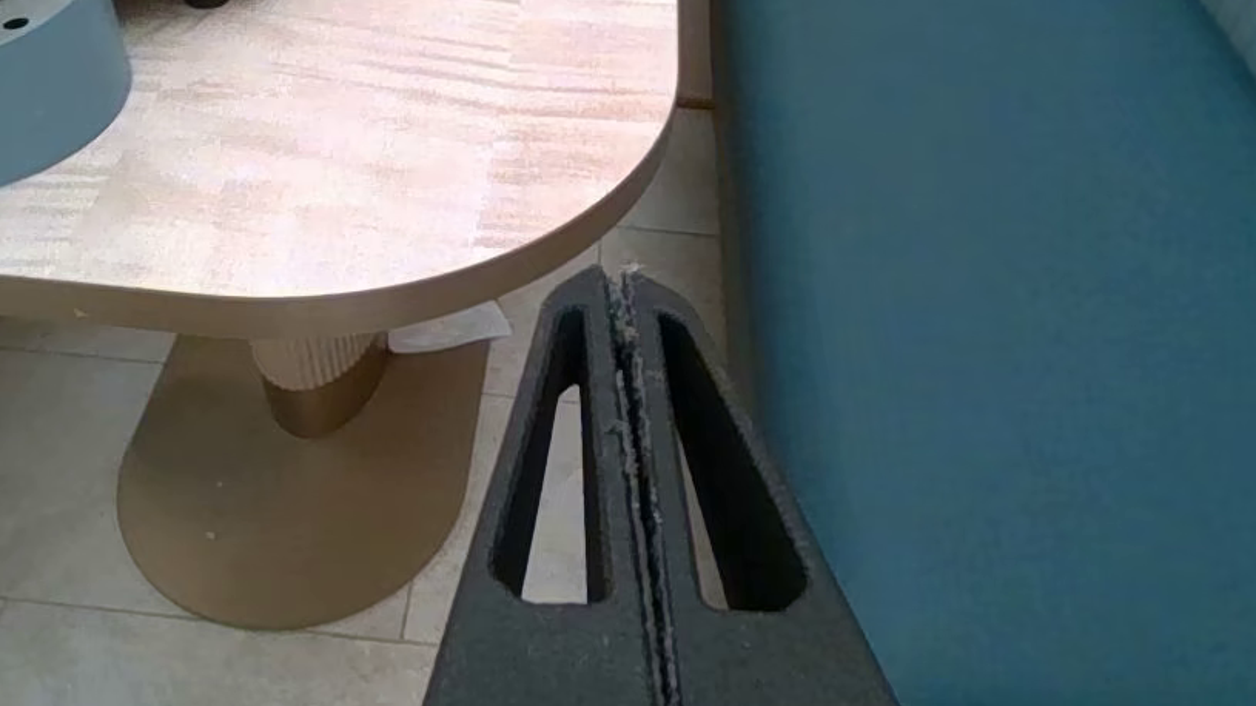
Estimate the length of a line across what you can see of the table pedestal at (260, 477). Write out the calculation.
Actual span ≈ 38.3 cm
Opposite edges: (121, 468), (463, 491)
Span in pixels = √((463 - 121)² + (491 - 468)²) = 343 px
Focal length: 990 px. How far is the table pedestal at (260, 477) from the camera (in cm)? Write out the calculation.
Depth = focal length · actual span / span in pixels = 990 · 38.3 / 343 = 110.5 cm
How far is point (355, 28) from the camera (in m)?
0.413
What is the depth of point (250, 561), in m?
1.030
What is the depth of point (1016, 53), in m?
0.921
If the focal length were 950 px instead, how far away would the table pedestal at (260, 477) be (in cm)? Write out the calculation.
Depth = focal length · actual span / span in pixels = 950 · 38.3 / 343 = 106.1 cm
